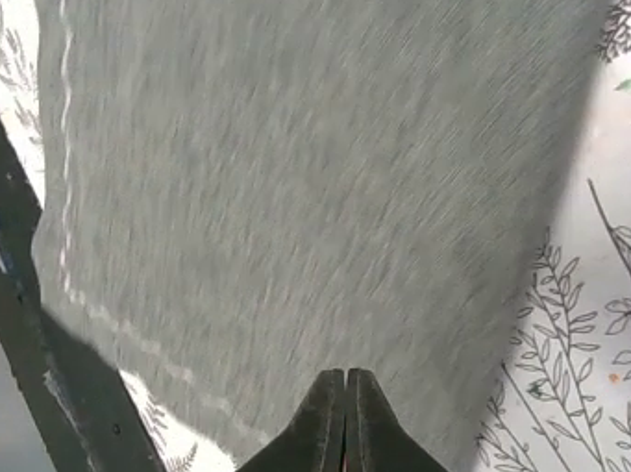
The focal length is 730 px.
Along the viewing direction, how far away is pixel (254,50)?
=> Approx. 23 cm
Compute the depth of pixel (424,245) in camera coordinates.
=> Approx. 20 cm
Is pixel (393,147) further away from the camera than pixel (272,378)? (Y/N)
=> N
Please tell me the depth of pixel (465,461) as seen from the camera.
=> Approx. 20 cm
